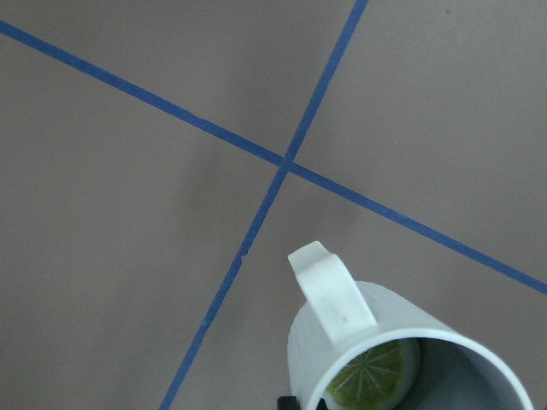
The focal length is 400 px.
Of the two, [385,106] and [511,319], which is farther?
[511,319]

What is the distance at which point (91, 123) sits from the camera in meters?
0.365

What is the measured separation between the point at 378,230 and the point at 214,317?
188 millimetres

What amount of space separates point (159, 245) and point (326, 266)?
0.276m

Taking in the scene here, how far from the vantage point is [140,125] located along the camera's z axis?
0.367m

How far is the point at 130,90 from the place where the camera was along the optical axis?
36.0cm

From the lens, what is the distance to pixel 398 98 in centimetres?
37.0

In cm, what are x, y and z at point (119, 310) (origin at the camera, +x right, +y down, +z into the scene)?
(-15.7, 10.5, 40.4)

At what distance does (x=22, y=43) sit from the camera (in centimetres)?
34.9

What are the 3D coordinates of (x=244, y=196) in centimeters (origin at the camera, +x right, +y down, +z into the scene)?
(-2.8, -1.1, 38.4)

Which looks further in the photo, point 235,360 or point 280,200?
point 235,360

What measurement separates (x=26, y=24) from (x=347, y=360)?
15.17 inches

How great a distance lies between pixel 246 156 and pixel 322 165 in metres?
0.073

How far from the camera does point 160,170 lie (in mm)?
376

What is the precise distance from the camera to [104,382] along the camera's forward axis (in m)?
0.420

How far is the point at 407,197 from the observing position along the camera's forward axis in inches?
15.35

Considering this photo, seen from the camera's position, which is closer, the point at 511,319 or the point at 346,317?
the point at 346,317

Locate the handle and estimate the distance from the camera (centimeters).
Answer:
(329, 291), 14.5 centimeters
